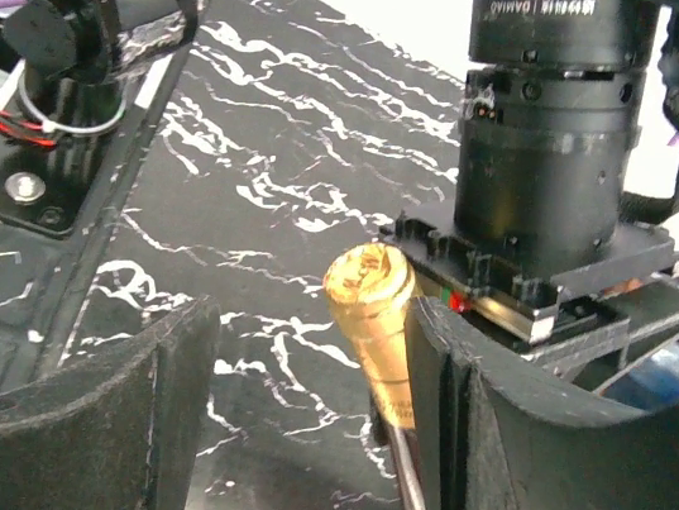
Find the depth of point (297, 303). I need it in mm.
Approximately 405 mm.
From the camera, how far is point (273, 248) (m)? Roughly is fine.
Its depth is about 0.41 m.
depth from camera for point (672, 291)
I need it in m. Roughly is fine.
About 0.20 m.
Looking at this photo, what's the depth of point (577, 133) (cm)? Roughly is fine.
16 cm or so.
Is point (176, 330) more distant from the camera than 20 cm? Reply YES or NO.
NO
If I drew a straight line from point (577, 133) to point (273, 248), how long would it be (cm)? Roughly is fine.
I'd say 28 cm.
